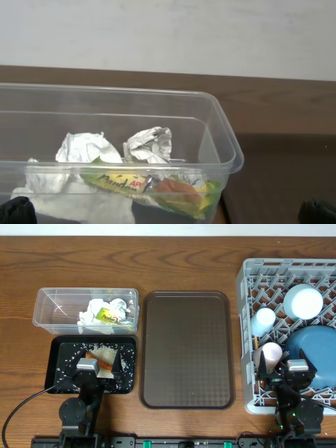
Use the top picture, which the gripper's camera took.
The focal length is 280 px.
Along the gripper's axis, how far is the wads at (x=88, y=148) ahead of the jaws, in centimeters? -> Approximately 19 cm.
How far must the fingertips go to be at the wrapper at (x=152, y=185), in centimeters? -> I'd put it at 14 cm.
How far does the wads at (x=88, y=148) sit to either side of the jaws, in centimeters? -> Around 9 cm to the left.
